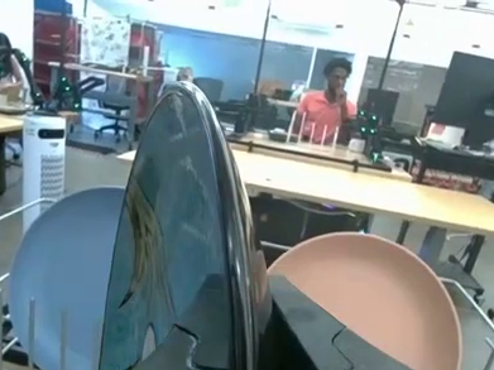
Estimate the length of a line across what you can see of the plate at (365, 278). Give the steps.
Actual span ≈ 16.8 cm
Opposite edges: (309, 240), (461, 347)
Span in pixels = √((461 − 309)² + (347 − 240)²) = 186 px
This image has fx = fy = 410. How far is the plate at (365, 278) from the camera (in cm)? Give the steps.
Distance from the camera = focal length × actual span / span in pixels = 410 × 16.8 / 186 = 37.0 cm
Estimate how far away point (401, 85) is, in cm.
331.9
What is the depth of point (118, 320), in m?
0.208
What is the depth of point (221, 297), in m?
0.085
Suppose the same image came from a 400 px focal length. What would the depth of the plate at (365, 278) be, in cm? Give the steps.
Distance from the camera = focal length × actual span / span in pixels = 400 × 16.8 / 186 = 36.1 cm
